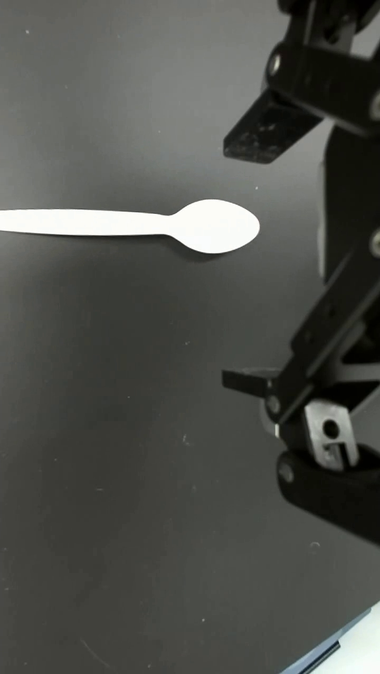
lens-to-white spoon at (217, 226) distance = 0.238 meters.
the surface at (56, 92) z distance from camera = 0.207 meters.
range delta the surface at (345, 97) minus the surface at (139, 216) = -0.144 meters.
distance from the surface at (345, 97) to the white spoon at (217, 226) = 0.161 meters.
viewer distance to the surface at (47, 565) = 0.224 meters.
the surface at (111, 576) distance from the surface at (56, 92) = 0.280 meters.
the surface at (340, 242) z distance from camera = 0.090 meters.
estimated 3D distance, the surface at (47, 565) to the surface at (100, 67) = 0.283 meters.
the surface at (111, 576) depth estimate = 0.238 meters.
